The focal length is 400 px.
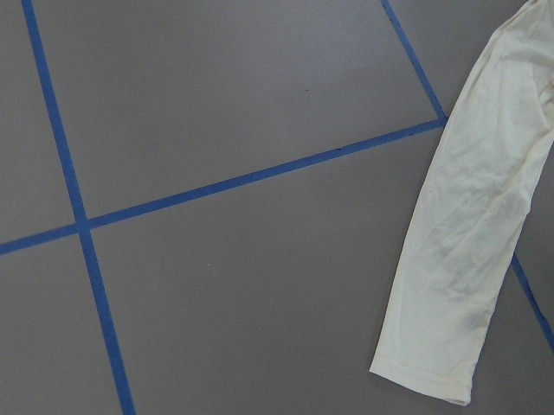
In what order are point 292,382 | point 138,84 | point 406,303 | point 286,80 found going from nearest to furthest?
point 292,382 < point 406,303 < point 138,84 < point 286,80

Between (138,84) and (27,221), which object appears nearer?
(27,221)

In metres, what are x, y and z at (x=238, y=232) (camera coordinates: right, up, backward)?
(-0.038, -0.022, -0.393)

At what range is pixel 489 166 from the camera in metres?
0.451

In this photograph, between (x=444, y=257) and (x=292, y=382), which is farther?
(x=444, y=257)

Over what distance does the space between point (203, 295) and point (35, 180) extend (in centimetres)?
19.3

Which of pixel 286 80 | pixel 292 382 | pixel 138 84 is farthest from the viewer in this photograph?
pixel 286 80

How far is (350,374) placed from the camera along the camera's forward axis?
37.1 cm

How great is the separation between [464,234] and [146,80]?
371 millimetres

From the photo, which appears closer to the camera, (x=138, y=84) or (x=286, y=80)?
(x=138, y=84)

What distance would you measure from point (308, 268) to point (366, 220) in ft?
0.262

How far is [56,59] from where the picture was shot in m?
0.415

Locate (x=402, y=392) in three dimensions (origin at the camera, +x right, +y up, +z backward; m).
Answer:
(0.116, -0.169, -0.373)

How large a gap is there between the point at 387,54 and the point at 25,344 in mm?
476

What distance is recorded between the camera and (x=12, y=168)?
0.378 metres

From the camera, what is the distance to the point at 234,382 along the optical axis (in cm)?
35.5

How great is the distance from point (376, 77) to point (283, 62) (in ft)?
0.361

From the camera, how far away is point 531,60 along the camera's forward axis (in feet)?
1.661

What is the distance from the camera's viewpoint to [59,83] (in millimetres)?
408

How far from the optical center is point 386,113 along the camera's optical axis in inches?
17.91

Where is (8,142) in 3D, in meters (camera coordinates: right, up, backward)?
(-0.258, 0.065, -0.384)

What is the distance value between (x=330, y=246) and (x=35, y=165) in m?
0.295

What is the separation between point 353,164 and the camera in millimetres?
431
